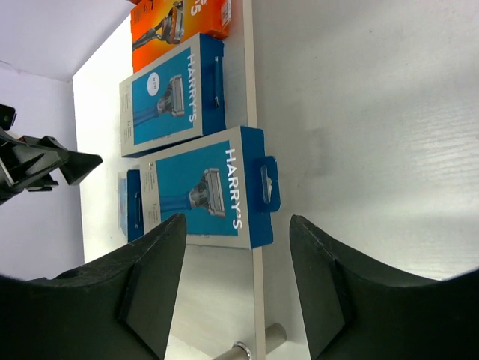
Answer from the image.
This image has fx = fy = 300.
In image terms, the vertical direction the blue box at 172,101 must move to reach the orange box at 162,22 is up.
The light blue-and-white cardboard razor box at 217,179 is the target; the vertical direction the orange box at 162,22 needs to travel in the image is down.
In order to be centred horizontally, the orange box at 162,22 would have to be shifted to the right.
